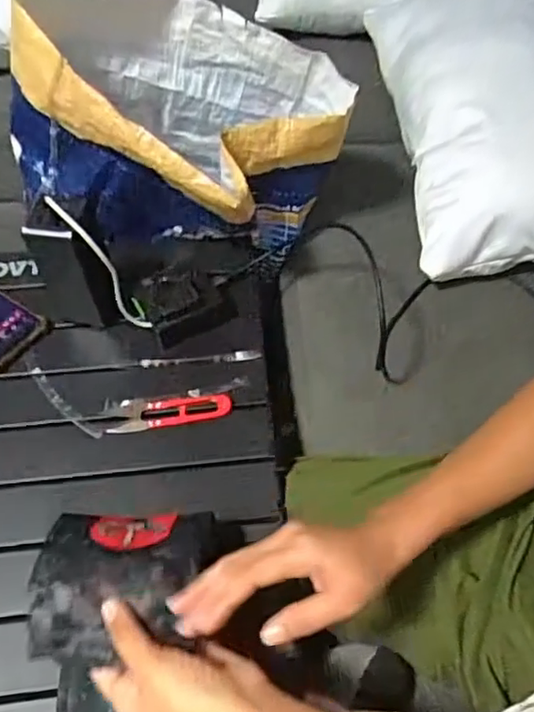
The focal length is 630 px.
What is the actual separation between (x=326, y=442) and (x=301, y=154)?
0.320 m

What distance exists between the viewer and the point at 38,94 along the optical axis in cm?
63.0

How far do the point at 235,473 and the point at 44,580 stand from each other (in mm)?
200

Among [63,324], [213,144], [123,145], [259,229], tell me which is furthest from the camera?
[213,144]

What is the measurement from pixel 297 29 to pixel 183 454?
77.7 centimetres

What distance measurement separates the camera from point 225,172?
660 mm

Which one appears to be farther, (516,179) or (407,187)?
(407,187)

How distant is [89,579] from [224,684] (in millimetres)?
116

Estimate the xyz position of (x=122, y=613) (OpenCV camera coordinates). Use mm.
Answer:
(-90, 161, 388)

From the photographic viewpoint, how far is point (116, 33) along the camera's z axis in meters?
0.684

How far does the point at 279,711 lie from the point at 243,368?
348 mm

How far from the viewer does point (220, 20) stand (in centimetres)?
68.6

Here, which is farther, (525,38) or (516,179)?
(525,38)

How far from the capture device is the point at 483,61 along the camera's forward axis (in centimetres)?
77.5

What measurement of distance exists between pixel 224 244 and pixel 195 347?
152mm

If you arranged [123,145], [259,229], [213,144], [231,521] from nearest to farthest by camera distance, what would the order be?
[231,521] < [123,145] < [259,229] < [213,144]

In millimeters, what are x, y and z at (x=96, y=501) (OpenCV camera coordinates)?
(-150, 129, 558)

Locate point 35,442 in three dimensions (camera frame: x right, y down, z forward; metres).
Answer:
(-0.214, 0.081, 0.592)

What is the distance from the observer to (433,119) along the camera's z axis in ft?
2.545

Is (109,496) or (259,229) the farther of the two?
(259,229)

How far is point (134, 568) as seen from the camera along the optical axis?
1.384 feet

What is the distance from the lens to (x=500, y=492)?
1.443 ft

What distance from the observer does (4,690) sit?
0.469 meters
